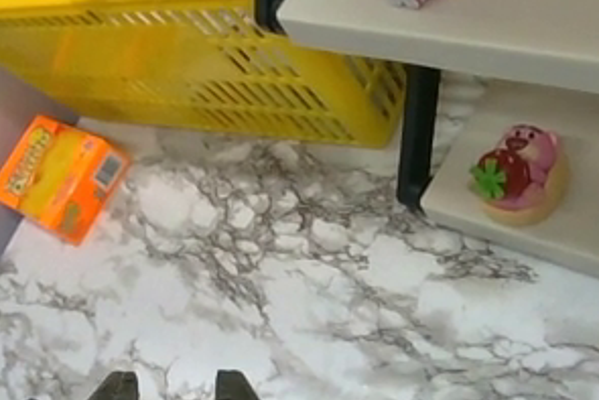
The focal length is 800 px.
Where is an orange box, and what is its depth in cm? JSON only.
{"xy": [61, 175], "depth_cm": 80.0}
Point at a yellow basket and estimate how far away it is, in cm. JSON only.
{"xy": [159, 49], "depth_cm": 59.5}
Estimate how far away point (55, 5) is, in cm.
54.9
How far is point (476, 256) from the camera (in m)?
0.552
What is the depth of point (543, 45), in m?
0.314
